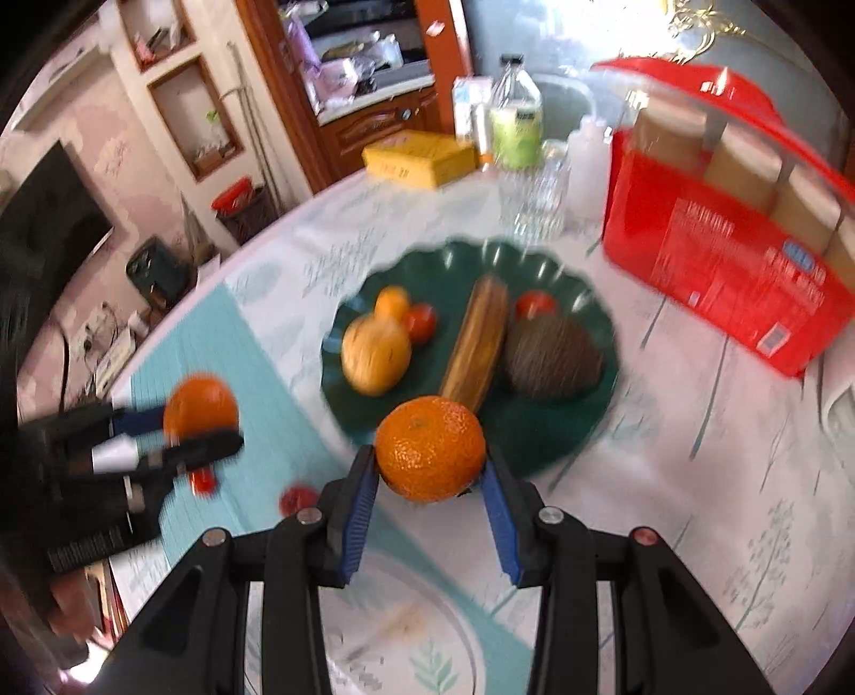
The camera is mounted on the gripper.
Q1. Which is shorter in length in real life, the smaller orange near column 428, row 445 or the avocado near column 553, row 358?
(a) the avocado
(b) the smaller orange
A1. b

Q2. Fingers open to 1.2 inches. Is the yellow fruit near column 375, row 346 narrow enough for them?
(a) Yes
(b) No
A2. b

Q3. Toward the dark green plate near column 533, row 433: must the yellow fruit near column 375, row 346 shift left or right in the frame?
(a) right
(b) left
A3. a

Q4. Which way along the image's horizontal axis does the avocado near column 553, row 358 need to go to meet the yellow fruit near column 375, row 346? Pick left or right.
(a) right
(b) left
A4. b

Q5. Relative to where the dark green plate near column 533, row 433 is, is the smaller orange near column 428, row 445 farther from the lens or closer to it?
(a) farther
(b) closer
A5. b

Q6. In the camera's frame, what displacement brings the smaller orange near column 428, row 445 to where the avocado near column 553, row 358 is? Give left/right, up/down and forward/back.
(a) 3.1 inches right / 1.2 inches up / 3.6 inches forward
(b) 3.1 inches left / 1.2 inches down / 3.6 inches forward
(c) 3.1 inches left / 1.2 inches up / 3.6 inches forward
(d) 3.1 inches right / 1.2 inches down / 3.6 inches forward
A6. a

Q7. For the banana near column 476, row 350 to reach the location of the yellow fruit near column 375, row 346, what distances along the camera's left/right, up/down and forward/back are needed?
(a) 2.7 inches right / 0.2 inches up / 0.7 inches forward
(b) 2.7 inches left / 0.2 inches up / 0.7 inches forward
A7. b

